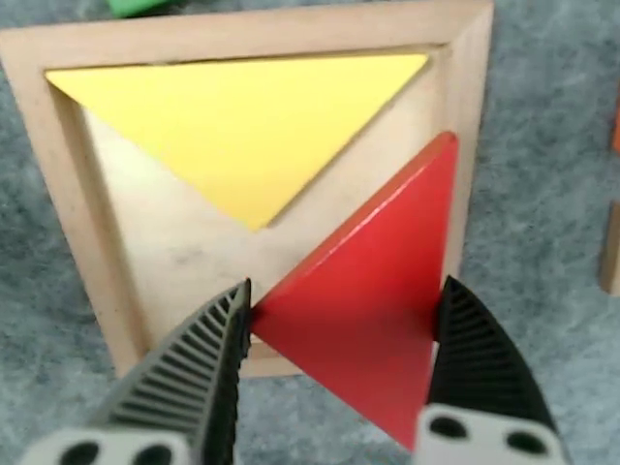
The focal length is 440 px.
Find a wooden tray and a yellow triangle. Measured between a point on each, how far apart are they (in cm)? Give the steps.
Wooden tray: at (54, 155), depth ≈ 12.3 cm
Yellow triangle: at (242, 116), depth ≈ 12.1 cm
Gap across the image ≈ 5.4 cm
Depth gap = 12.3 - 12.1 = 0.2 cm
Distance = √(gap across the image² + depth gap²) = √(5.4² + 0.2²) = 5.4 cm
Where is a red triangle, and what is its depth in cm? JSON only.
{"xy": [368, 329], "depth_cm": 12.2}
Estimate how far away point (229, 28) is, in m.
0.111
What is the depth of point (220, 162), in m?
0.127
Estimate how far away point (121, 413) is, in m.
0.078
